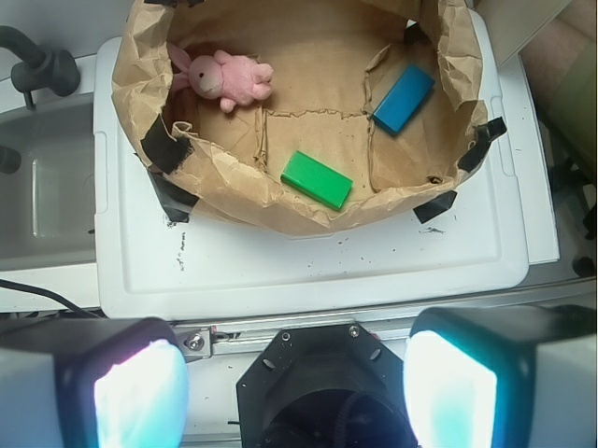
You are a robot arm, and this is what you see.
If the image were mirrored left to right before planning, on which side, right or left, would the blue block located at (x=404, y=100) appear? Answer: left
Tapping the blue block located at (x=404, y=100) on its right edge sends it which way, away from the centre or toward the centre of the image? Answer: toward the centre
